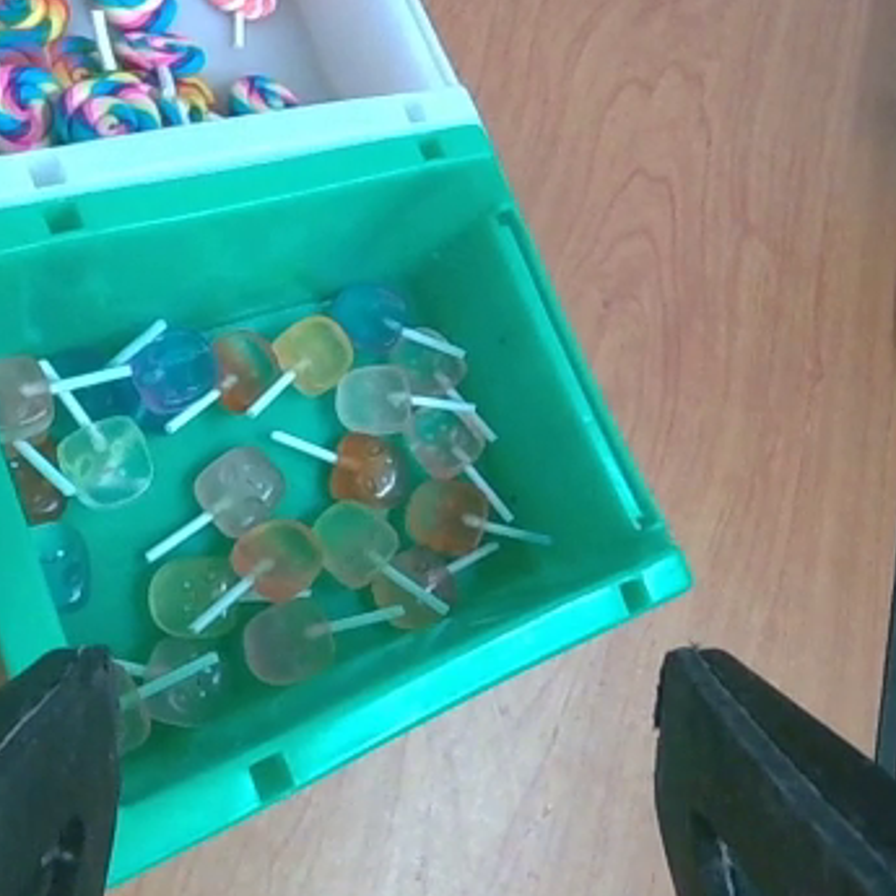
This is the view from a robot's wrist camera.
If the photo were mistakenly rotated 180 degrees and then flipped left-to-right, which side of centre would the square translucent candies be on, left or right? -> left
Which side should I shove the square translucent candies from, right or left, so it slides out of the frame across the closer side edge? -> right
